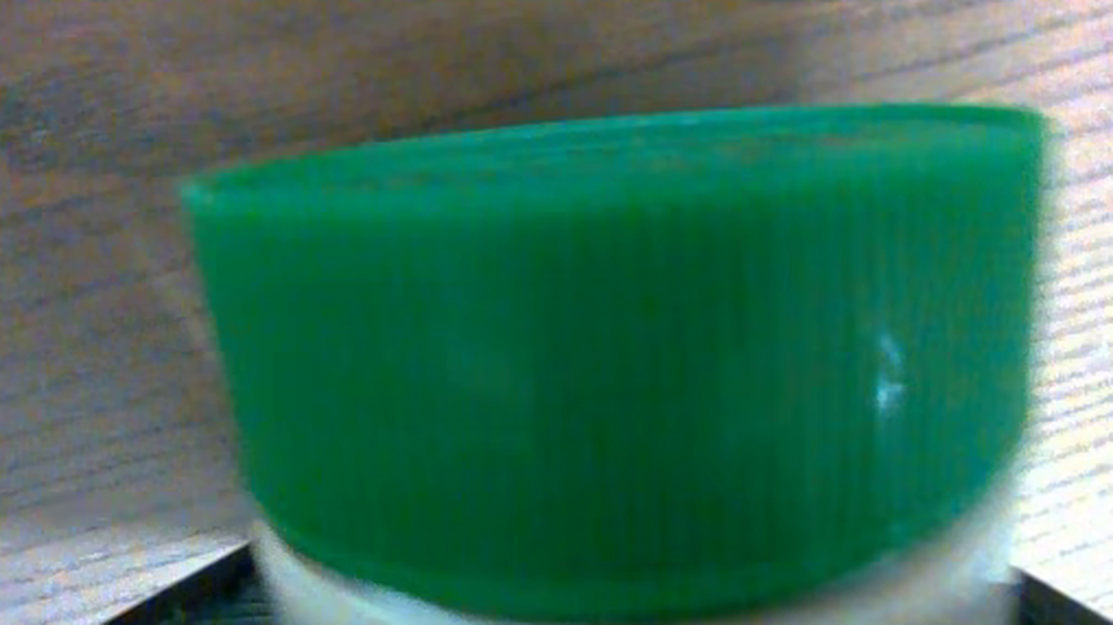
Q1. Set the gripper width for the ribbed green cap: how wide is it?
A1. About 6.4 centimetres across.

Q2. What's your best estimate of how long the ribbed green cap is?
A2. It comes to about 12.0 centimetres.

